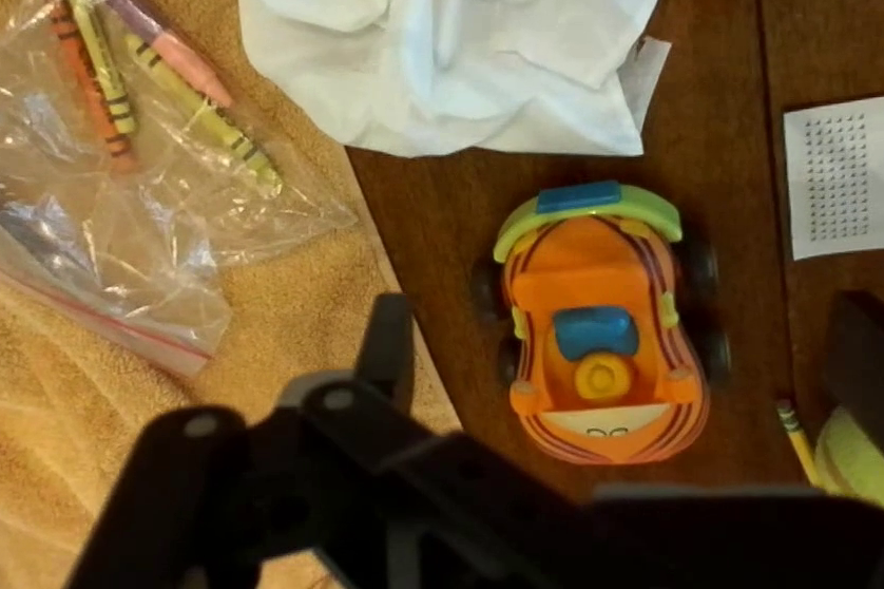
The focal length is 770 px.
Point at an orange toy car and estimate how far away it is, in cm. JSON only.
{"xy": [583, 273], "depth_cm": 27.7}
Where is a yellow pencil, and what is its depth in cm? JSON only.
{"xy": [794, 432], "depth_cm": 35.4}
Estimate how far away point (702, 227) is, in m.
0.323
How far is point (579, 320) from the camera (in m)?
0.284
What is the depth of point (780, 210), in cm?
31.4
